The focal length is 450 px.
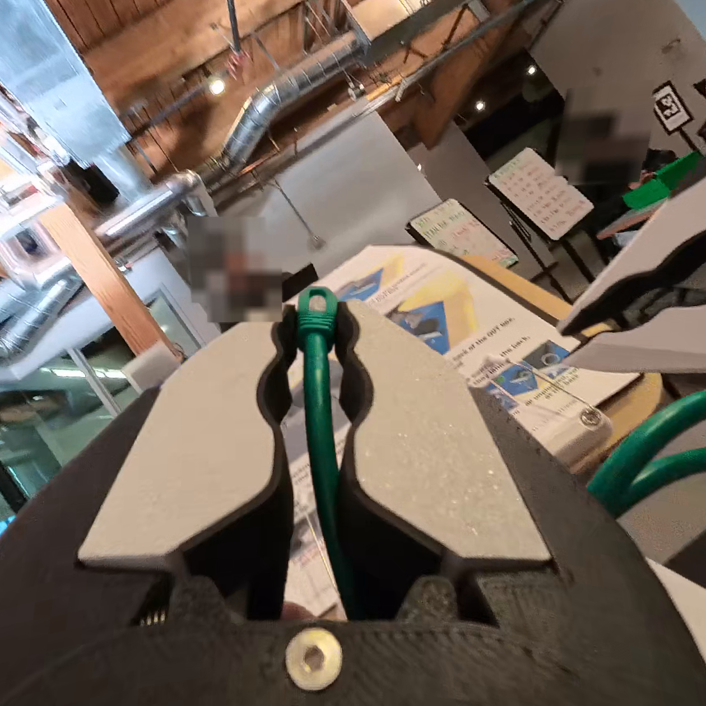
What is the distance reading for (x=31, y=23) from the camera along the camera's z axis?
1.489 meters

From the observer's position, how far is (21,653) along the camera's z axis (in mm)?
50

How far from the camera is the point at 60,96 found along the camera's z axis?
5.951 feet

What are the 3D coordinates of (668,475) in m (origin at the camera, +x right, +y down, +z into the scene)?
(0.077, 0.030, 0.119)

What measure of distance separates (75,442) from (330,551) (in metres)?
5.677

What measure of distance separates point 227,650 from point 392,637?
1.8 cm

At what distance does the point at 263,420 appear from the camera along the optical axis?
8.5 centimetres

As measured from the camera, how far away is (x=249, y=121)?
3.180m

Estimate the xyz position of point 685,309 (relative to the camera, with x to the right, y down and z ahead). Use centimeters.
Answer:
(11.0, -1.5, 16.1)

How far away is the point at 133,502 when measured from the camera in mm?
68

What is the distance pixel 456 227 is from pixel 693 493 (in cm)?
123.2

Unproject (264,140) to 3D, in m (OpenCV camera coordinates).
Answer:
(-0.804, -1.866, 3.861)

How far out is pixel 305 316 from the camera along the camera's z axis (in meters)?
0.121

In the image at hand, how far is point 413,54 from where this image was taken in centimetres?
500.5

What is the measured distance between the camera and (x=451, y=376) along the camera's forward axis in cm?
9.9
